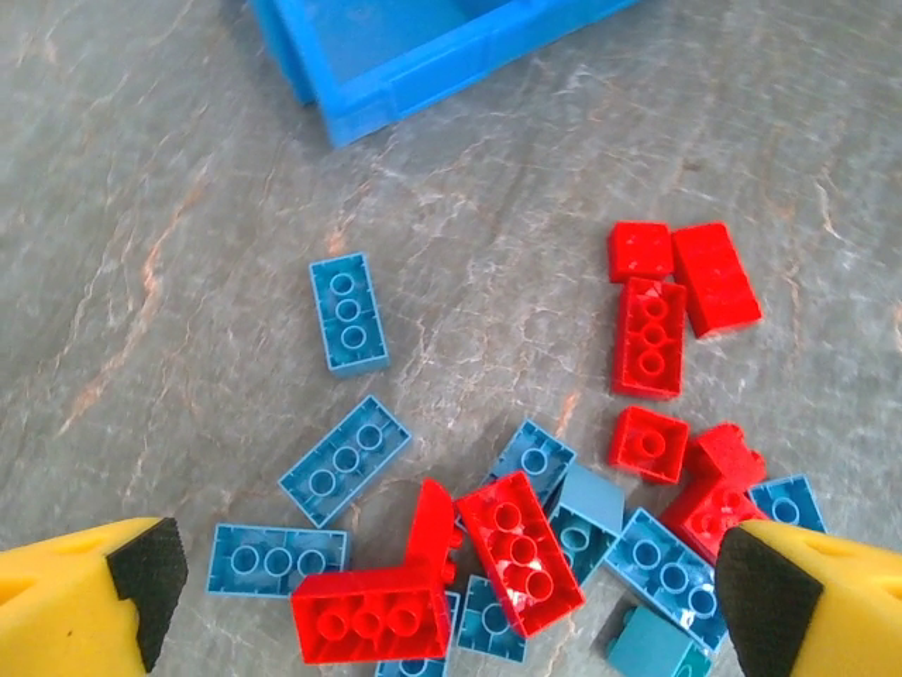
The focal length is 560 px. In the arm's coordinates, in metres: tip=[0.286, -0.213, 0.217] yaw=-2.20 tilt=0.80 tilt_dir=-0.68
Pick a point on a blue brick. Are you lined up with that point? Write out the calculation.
Blue brick: pixel (343, 464)
Going straight down, the gripper lands at: (438, 543)
Offset right in the picture ≈ -0.050 m
Offset up in the picture ≈ 0.039 m
Picture right, in the arm's axes = (cos(yaw), sin(yaw)) = (cos(-2.20), sin(-2.20)) = (-0.589, -0.808)
Picture up, in the arm's axes = (-sin(yaw), cos(yaw)) = (0.808, -0.589)
Move = offset right · picture right + offset up · picture up = -0.050 · (-0.589, -0.808) + 0.039 · (0.808, -0.589) = (0.061, 0.017) m
Target = tip + move = (0.286, -0.213) + (0.061, 0.017) = (0.347, -0.196) m
Distance to move = √(0.061² + 0.017²) = 0.063 m
Lined up (within 0.02 m)? 0.063 ≥ 0.02, so no
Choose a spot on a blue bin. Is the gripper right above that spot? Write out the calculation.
Blue bin: pixel (392, 81)
Going straight down, the gripper lands at: (438, 543)
Offset right in the picture ≈ -0.025 m
Offset up in the picture ≈ 0.247 m
Picture right, in the arm's axes = (cos(yaw), sin(yaw)) = (cos(-2.20), sin(-2.20)) = (-0.589, -0.808)
Picture up, in the arm's axes = (-sin(yaw), cos(yaw)) = (0.808, -0.589)
Move = offset right · picture right + offset up · picture up = -0.025 · (-0.589, -0.808) + 0.247 · (0.808, -0.589) = (0.214, -0.125) m
Target = tip + move = (0.286, -0.213) + (0.214, -0.125) = (0.500, -0.338) m
Distance to move = √(0.214² + (-0.125)²) = 0.248 m
Lined up (within 0.02 m)? 0.248 ≥ 0.02, so no
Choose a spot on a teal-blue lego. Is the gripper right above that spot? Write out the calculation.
Teal-blue lego: pixel (653, 648)
Going straight down, the gripper lands at: (438, 543)
Offset right in the picture ≈ 0.098 m
Offset up in the picture ≈ -0.046 m
Picture right, in the arm's axes = (cos(yaw), sin(yaw)) = (cos(-2.20), sin(-2.20)) = (-0.589, -0.808)
Picture up, in the arm's axes = (-sin(yaw), cos(yaw)) = (0.808, -0.589)
Move = offset right · picture right + offset up · picture up = 0.098 · (-0.589, -0.808) + (-0.046) · (0.808, -0.589) = (-0.095, -0.052) m
Target = tip + move = (0.286, -0.213) + (-0.095, -0.052) = (0.191, -0.265) m
Distance to move = √((-0.095)² + (-0.052)²) = 0.108 m
Lined up (within 0.02 m)? 0.108 ≥ 0.02, so no
